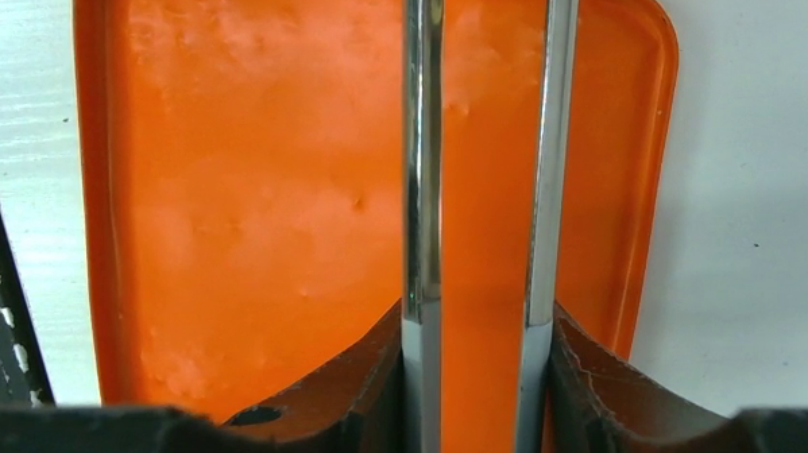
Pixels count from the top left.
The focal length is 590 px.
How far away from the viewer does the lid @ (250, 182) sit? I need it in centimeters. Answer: The lid @ (250, 182) lies at roughly 19.8 centimeters from the camera.
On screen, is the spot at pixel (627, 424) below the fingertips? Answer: Yes.
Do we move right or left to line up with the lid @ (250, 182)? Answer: To bring the tool in line with the lid @ (250, 182), nudge it left.
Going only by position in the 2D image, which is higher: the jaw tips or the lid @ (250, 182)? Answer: The lid @ (250, 182) is higher in the 2D image.
